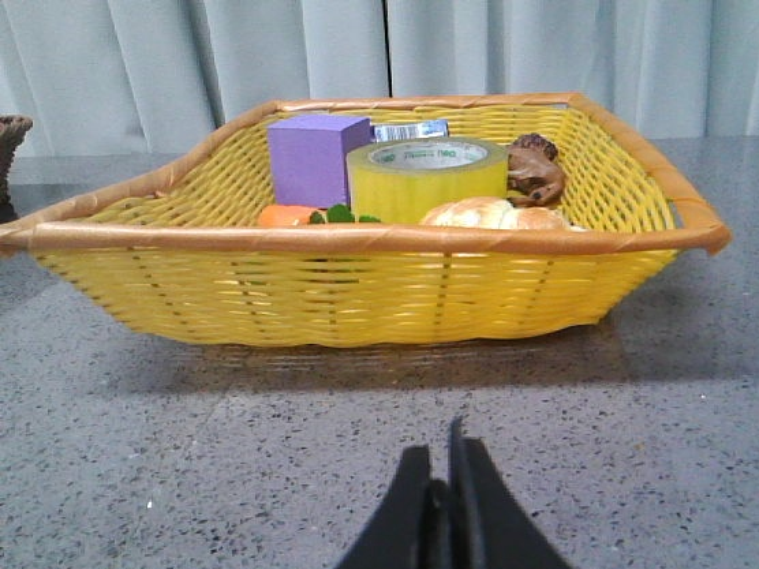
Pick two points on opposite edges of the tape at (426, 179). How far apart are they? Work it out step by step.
Physical size ≈ 10.4 cm
Edges: (349, 188), (506, 170)
Size in pixels = √((506 − 349)² + (188 − 170)²) = 158 px
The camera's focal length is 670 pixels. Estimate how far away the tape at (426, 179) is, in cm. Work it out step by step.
Distance from the camera = focal length × physical size ÷ size in pixels = 670 × 10.4 ÷ 158 = 44.1 cm
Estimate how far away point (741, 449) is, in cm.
25.3
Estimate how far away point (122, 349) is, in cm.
34.8
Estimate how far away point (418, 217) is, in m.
0.42
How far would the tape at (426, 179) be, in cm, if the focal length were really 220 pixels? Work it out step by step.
Distance from the camera = focal length × physical size ÷ size in pixels = 220 × 10.4 ÷ 158 = 14.5 cm
